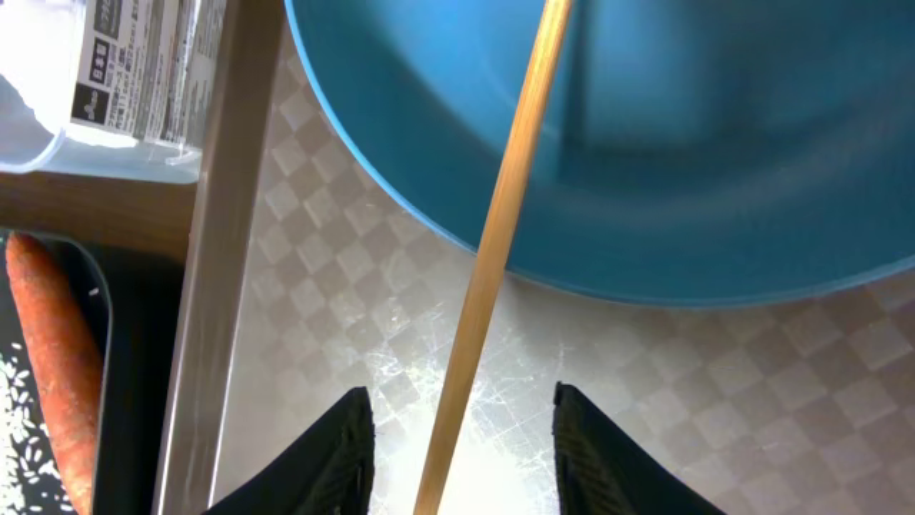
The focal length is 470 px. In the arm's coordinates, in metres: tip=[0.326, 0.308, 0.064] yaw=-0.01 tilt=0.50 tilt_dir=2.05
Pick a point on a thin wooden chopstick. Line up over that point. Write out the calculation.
Thin wooden chopstick: pixel (483, 285)
Spot straight below the gripper: (502, 356)
Gap right in the picture ≈ 0.005 m, ignoring height (the point only appears left of the landing spot because of the viewpoint)
Gap up in the picture ≈ 0.029 m
Picture right, in the arm's axes = (cos(yaw), sin(yaw)) = (cos(-0.01), sin(-0.01)) = (1.000, -0.010)
Picture up, in the arm's axes = (-sin(yaw), cos(yaw)) = (0.010, 1.000)
Move = gap right * picture right + gap up * picture up = 0.005 * (1.000, -0.010) + 0.029 * (0.010, 1.000) = (0.005, 0.029) m
Goal = tip + move = (0.326, 0.308) + (0.005, 0.029) = (0.331, 0.337) m
Distance to move = sqrt(0.005^2 + 0.029^2) = 0.029 m
Lined up to begin with (within 0.02 m)? 0.029 >= 0.02, so no
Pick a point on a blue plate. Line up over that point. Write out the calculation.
Blue plate: pixel (722, 186)
Spot straight below the gripper: (502, 356)
Gap right in the picture ≈ 0.067 m
Gap up in the picture ≈ 0.057 m
Picture right, in the arm's axes = (cos(yaw), sin(yaw)) = (cos(-0.01), sin(-0.01)) = (1.000, -0.010)
Picture up, in the arm's axes = (-sin(yaw), cos(yaw)) = (0.010, 1.000)
Move = gap right * picture right + gap up * picture up = 0.067 * (1.000, -0.010) + 0.057 * (0.010, 1.000) = (0.068, 0.056) m
Goal = tip + move = (0.326, 0.308) + (0.068, 0.056) = (0.394, 0.364) m
Distance to move = sqrt(0.068^2 + 0.056^2) = 0.088 m
Lined up to begin with (within 0.02 m)? 0.088 >= 0.02, so no
